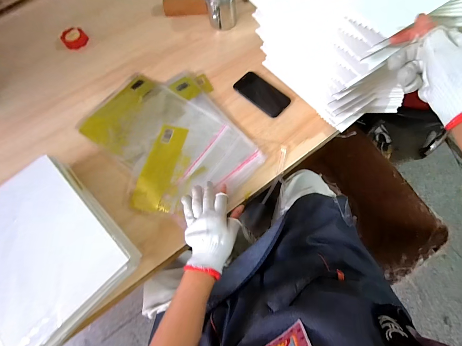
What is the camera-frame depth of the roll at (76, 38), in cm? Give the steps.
Edges: (59, 38), (89, 38)
Actual span across the view ≈ 8.7 cm
Span in pixels = 89 - 59 = 30 px
Focal length ≈ 240 px
Depth = focal length × actual span / span in pixels = 240 × 8.7 / 30 = 69.6 cm
